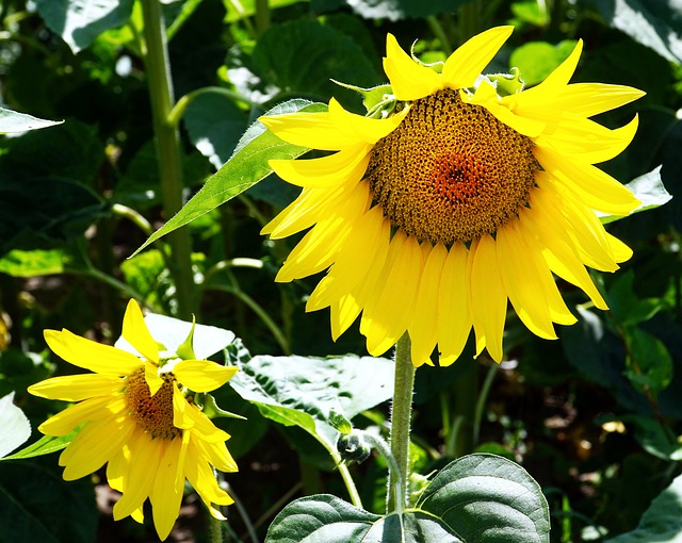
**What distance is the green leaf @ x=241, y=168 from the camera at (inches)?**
Roughly 33.4in

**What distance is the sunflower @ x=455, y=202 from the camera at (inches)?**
Roughly 34.9in

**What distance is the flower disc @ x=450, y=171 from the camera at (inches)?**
Roughly 34.6in

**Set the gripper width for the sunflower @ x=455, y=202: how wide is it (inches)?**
Roughly 8.1in

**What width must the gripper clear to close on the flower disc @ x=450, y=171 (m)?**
Roughly 0.096m

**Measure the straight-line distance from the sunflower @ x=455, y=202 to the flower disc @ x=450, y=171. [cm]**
Roughly 1.9cm

